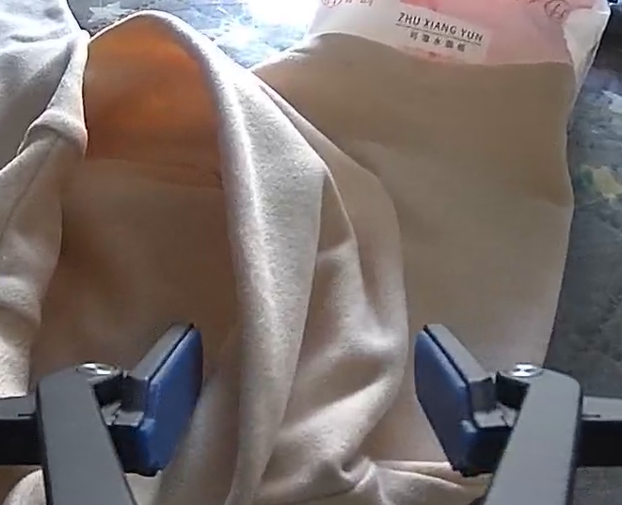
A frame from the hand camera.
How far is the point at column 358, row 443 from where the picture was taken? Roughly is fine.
Looks like 6 in.

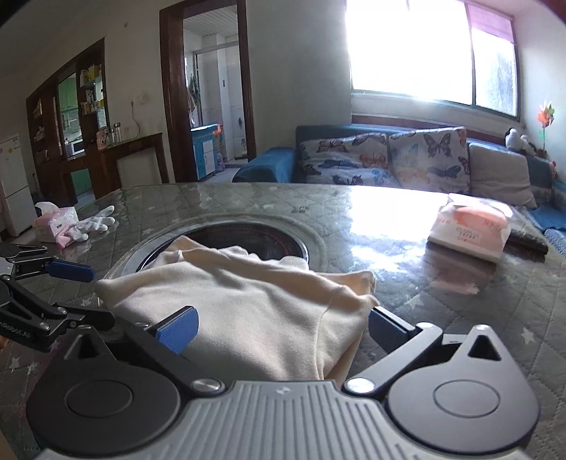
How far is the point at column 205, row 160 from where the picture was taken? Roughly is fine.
Looks like 126 in.

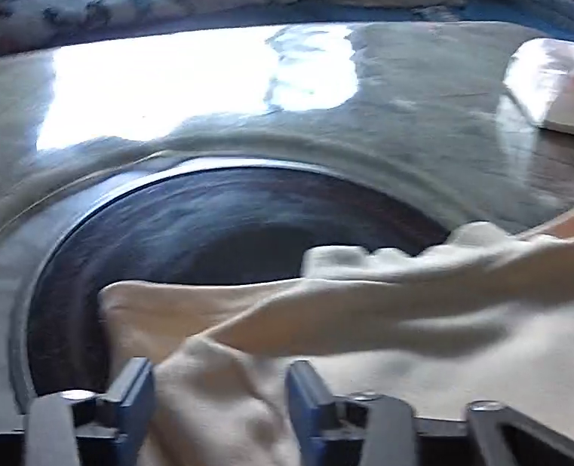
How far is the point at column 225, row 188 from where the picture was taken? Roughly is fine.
Looks like 12 in.

